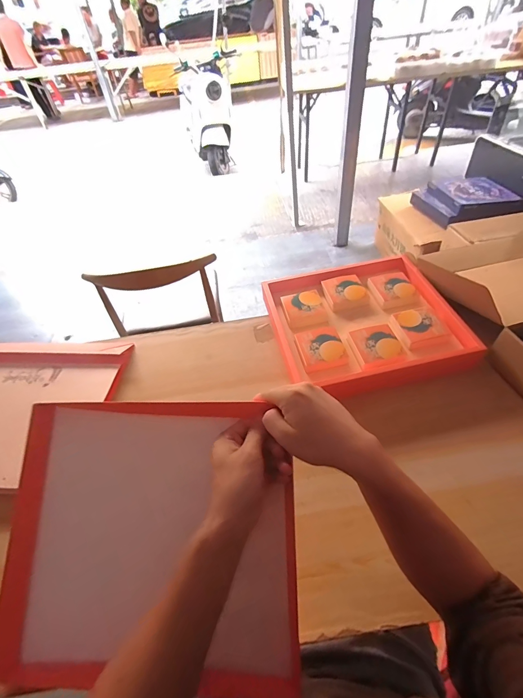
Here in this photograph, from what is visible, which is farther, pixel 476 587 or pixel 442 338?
pixel 442 338

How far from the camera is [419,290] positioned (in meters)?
0.765

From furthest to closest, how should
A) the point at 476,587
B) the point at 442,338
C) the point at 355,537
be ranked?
the point at 442,338, the point at 355,537, the point at 476,587

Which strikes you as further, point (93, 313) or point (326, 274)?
point (93, 313)

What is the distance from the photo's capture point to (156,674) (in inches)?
11.86

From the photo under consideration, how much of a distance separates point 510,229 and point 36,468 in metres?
1.777

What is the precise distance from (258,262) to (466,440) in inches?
74.85

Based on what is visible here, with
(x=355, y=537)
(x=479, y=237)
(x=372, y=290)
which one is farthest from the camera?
(x=479, y=237)

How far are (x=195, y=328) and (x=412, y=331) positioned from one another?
0.483 m

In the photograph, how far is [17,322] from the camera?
2.364m

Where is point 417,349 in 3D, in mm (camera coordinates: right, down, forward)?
(301, 2, 654)

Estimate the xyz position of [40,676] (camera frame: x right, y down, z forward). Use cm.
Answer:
(-26.9, 39.9, 41.1)

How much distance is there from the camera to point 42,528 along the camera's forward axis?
1.502ft

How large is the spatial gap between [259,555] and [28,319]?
2.635m

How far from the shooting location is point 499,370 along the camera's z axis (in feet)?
2.105

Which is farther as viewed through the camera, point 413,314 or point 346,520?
point 413,314

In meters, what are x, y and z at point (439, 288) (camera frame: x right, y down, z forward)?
(0.386, -0.130, 0.733)

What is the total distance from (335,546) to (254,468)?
0.218m

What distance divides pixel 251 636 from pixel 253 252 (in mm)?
2255

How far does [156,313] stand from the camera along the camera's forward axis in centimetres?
138.6

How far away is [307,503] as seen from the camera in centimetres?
49.9

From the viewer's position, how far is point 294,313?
0.732 meters

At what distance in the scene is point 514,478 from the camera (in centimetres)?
52.3
